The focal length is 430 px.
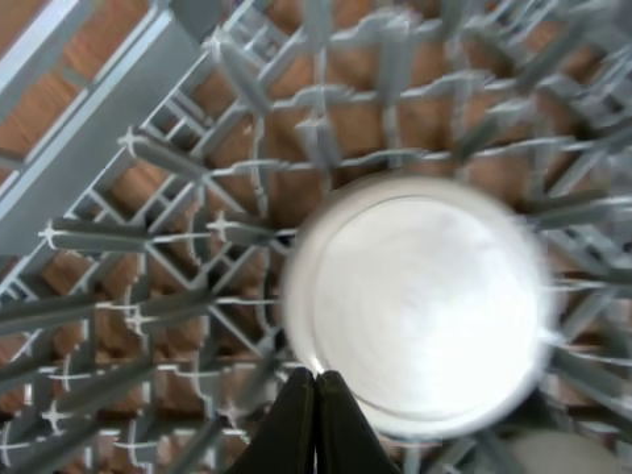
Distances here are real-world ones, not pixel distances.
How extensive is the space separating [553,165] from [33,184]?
274mm

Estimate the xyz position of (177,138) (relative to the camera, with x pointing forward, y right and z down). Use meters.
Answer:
(0.250, -0.081, -0.057)

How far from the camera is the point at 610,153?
0.22 metres

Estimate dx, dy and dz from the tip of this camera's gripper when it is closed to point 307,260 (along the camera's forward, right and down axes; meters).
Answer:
(0.067, -0.002, -0.025)

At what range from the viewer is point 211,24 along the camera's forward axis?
9.68 inches

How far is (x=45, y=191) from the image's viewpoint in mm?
227

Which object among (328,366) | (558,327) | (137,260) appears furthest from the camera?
(137,260)

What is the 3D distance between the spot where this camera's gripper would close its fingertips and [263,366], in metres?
0.13

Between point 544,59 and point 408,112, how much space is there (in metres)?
0.07

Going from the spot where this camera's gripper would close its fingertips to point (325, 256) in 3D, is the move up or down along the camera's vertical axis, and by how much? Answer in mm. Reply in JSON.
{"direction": "up", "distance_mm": 27}

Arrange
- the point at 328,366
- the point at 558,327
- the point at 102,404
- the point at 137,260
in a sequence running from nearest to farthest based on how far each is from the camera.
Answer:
the point at 328,366
the point at 102,404
the point at 558,327
the point at 137,260

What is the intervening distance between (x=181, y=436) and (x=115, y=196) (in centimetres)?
14.8

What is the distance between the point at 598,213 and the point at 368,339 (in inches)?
5.57

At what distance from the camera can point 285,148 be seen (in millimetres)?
251

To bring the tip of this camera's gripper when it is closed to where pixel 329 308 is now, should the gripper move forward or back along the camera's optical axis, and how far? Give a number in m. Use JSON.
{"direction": "forward", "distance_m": 0.064}

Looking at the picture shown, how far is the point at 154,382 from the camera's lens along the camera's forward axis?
25.4cm

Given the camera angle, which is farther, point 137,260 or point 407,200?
point 137,260

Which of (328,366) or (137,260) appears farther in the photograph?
(137,260)

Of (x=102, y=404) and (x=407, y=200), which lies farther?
(x=102, y=404)

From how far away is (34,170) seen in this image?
213mm

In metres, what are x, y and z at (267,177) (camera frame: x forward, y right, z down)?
(0.248, -0.028, -0.035)

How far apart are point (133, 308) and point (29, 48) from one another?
0.439 feet

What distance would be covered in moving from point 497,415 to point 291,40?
0.21m

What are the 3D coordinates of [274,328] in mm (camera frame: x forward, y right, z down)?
(240, -23, 51)

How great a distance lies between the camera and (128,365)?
0.23 metres

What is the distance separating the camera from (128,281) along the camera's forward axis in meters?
0.26

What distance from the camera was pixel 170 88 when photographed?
0.24 meters
